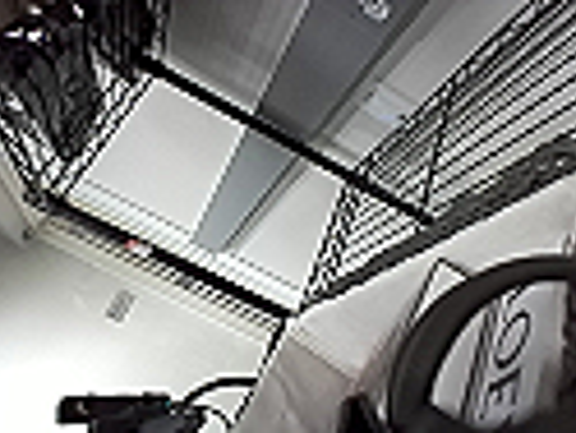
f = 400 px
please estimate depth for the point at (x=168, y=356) It's about 9.3 ft away.
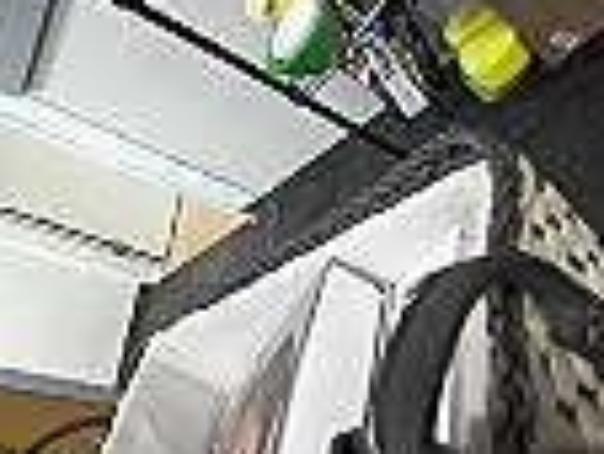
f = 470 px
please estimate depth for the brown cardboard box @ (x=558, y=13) It's about 2.8 ft away.
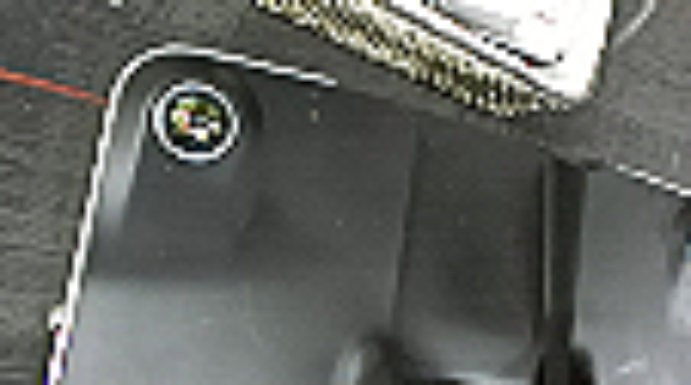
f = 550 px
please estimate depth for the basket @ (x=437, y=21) It's about 1.9 ft away.
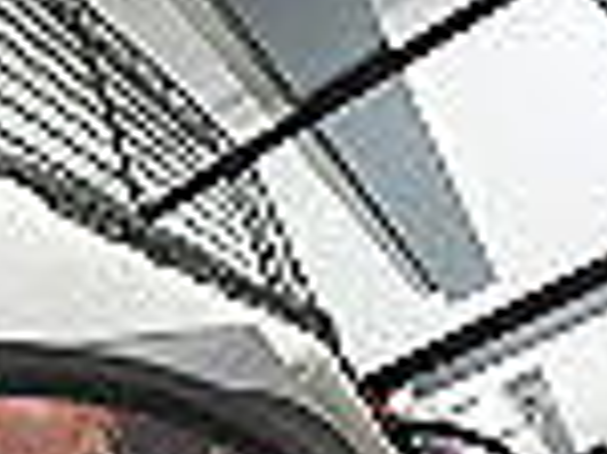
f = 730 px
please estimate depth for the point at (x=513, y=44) It's about 3.3 ft away.
